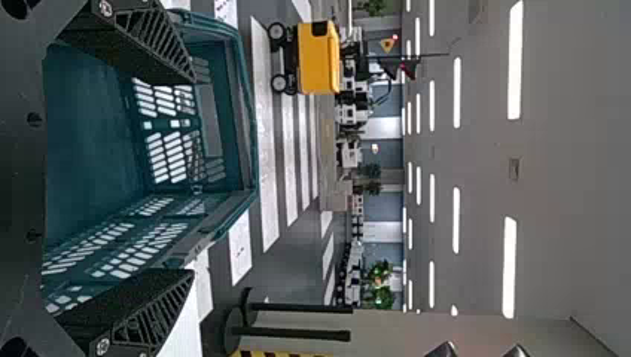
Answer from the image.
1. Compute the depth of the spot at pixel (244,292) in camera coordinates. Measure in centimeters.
268.4cm
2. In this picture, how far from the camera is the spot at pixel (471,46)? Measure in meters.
5.082m
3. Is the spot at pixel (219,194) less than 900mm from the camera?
Yes
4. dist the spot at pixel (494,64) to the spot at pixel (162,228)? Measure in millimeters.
4836mm
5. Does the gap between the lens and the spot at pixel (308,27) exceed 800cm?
No
